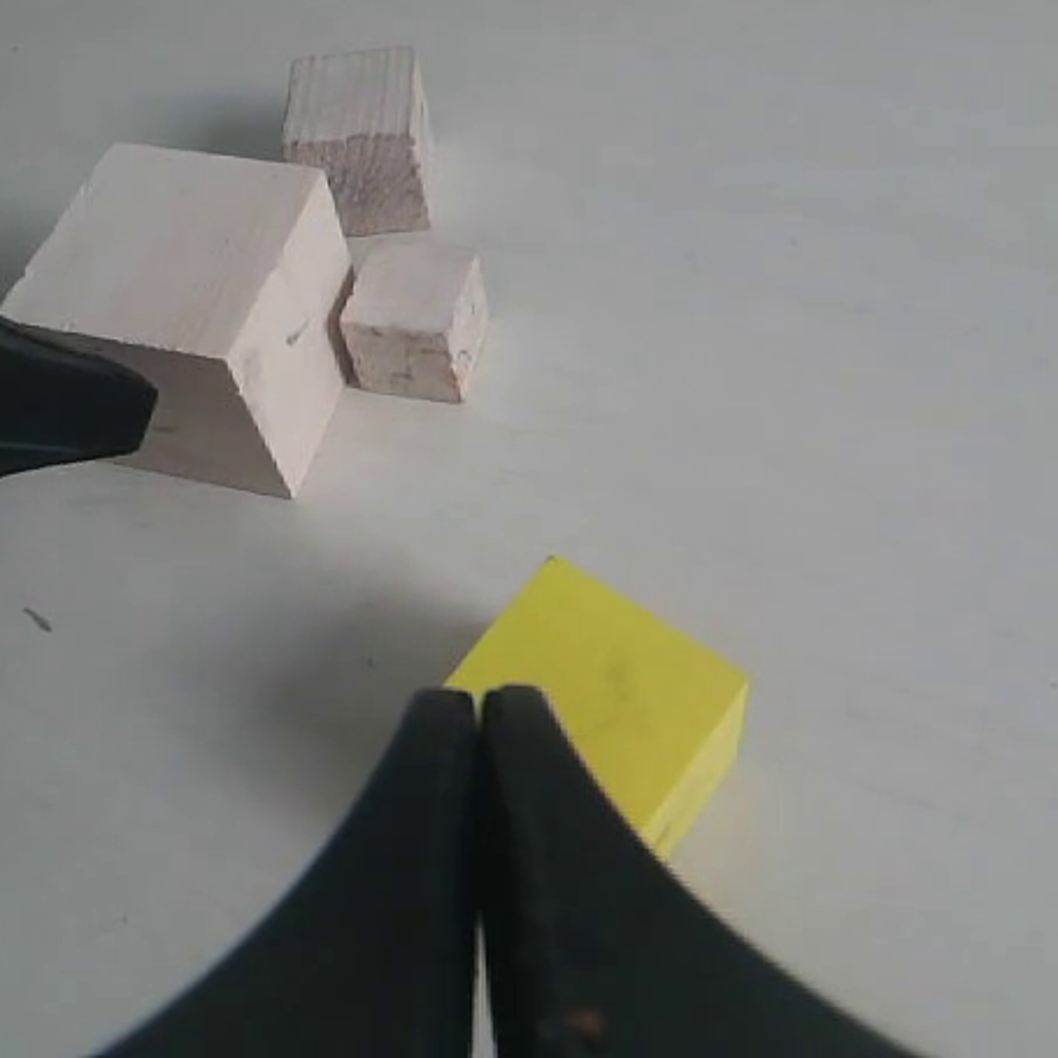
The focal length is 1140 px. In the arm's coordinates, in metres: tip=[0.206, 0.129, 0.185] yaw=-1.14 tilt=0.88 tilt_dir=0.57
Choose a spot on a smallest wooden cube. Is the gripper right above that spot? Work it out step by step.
Smallest wooden cube: pixel (412, 317)
Spot straight below the gripper: (574, 975)
Gap right in the picture ≈ -0.045 m
Gap up in the picture ≈ 0.197 m
Picture right, in the arm's axes = (cos(yaw), sin(yaw)) = (cos(-1.14), sin(-1.14)) = (0.418, -0.909)
Picture up, in the arm's axes = (-sin(yaw), cos(yaw)) = (0.909, 0.418)
Move = gap right × picture right + gap up × picture up = -0.045 × (0.418, -0.909) + 0.197 × (0.909, 0.418) = (0.160, 0.123) m
Target = tip + move = (0.206, 0.129) + (0.160, 0.123) = (0.366, 0.252) m
Distance to move = √(0.160² + 0.123²) = 0.202 m
Lined up (within 0.02 m)? 0.202 ≥ 0.02, so no
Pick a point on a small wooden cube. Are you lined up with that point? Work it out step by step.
Small wooden cube: pixel (356, 133)
Spot straight below the gripper: (574, 975)
Gap right in the picture ≈ -0.067 m
Gap up in the picture ≈ 0.277 m
Picture right, in the arm's axes = (cos(yaw), sin(yaw)) = (cos(-1.14), sin(-1.14)) = (0.418, -0.909)
Picture up, in the arm's axes = (-sin(yaw), cos(yaw)) = (0.909, 0.418)
Move = gap right × picture right + gap up × picture up = -0.067 × (0.418, -0.909) + 0.277 × (0.909, 0.418) = (0.224, 0.177) m
Target = tip + move = (0.206, 0.129) + (0.224, 0.177) = (0.430, 0.306) m
Distance to move = √(0.224² + 0.177²) = 0.285 m
Lined up (within 0.02 m)? 0.285 ≥ 0.02, so no
